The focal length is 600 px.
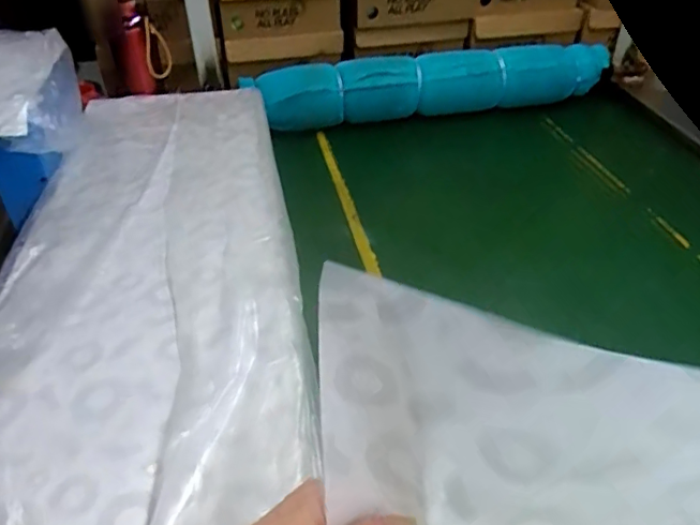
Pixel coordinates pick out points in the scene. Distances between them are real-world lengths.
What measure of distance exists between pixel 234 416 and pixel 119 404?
0.11m

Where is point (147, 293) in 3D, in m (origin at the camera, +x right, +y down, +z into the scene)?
(-0.219, 0.033, 0.647)

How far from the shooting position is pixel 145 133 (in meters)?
0.92

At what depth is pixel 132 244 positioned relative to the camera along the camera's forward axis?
71.3cm

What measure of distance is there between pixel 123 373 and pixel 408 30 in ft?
3.05

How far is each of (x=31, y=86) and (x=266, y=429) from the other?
58.1 centimetres

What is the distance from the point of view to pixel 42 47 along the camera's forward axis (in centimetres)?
82.2

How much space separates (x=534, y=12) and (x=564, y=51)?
0.13 m

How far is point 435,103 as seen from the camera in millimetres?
1179

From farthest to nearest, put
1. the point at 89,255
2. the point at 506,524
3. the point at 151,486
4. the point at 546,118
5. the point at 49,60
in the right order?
the point at 546,118 → the point at 49,60 → the point at 89,255 → the point at 151,486 → the point at 506,524

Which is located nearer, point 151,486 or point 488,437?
point 488,437

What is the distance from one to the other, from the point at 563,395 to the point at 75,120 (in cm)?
80.2

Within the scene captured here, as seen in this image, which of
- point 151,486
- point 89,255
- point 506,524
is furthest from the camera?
point 89,255

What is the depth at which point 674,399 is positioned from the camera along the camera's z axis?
0.853 feet

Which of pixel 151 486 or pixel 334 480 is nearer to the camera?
pixel 334 480

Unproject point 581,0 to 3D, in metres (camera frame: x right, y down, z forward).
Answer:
(0.494, -0.559, 1.274)

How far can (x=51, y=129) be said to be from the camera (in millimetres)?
755

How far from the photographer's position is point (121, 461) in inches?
19.13

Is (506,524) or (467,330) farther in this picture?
(506,524)

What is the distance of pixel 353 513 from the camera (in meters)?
0.35

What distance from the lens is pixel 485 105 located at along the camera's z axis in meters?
1.20

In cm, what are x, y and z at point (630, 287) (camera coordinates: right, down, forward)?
(42.8, 3.8, 91.0)

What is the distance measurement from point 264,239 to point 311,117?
1.515ft
